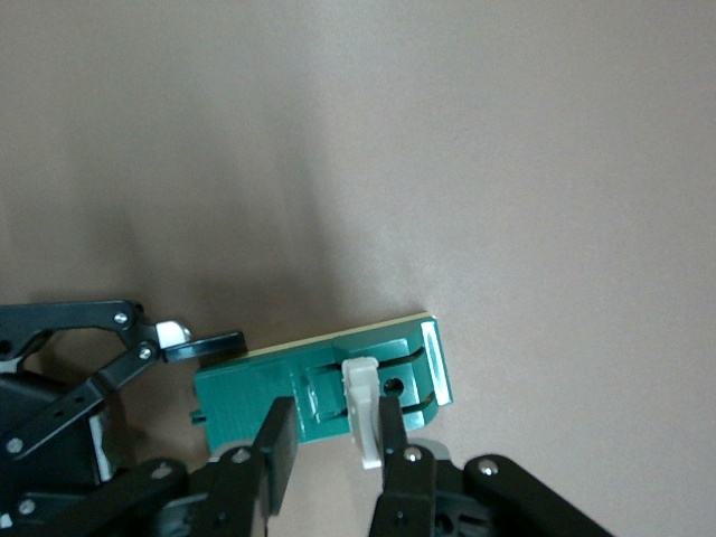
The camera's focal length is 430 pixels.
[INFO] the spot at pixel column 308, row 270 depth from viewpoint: 23cm.
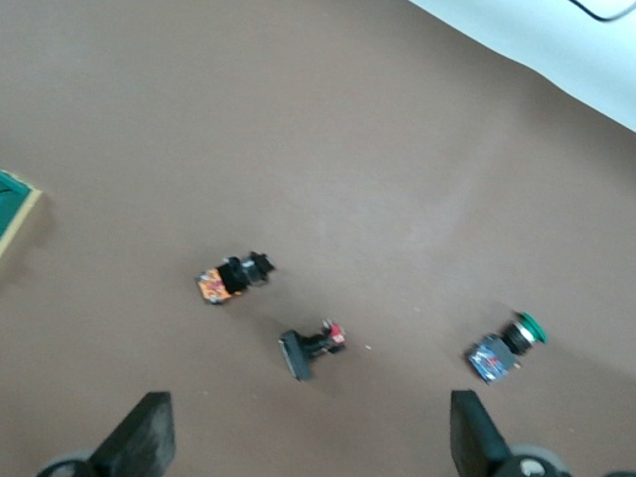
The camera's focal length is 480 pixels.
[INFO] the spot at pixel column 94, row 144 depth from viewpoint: 55cm.
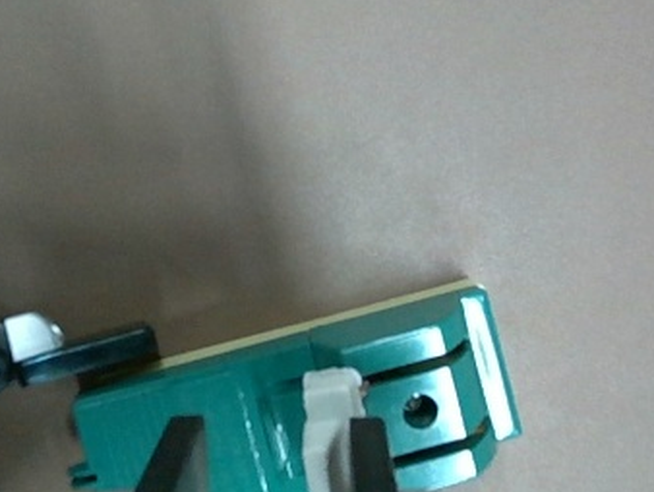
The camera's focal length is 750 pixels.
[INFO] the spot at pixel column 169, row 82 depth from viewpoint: 23cm.
